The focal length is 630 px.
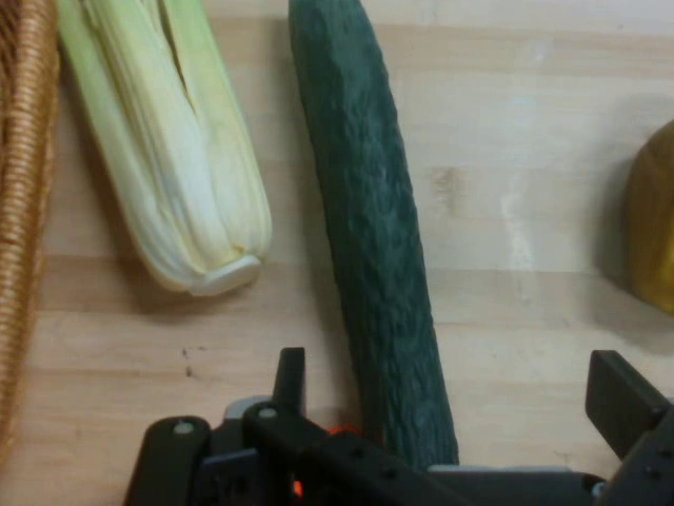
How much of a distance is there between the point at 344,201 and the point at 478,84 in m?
0.104

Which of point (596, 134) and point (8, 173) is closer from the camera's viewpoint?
point (8, 173)

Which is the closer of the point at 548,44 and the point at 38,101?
the point at 38,101

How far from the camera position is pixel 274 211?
0.939 feet

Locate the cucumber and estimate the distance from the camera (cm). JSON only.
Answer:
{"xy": [369, 211], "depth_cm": 24.7}

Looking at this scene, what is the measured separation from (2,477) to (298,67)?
0.677 feet

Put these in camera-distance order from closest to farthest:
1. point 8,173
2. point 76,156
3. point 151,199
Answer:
point 8,173, point 151,199, point 76,156

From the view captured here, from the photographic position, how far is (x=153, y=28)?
0.271 metres

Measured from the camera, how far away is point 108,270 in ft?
0.904

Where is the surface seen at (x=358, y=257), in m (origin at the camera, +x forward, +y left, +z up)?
(0.247, -0.008, -0.002)

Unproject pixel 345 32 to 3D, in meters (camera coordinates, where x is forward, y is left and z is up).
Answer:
(0.263, -0.003, 0.090)

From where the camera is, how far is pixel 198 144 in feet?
0.829

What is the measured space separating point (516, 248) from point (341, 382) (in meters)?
0.099

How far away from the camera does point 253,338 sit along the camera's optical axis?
272 mm

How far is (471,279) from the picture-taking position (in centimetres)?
28.4

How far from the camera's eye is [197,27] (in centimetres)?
28.2

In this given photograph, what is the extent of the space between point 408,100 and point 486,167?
4.8 centimetres

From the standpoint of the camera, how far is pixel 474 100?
30.4 cm
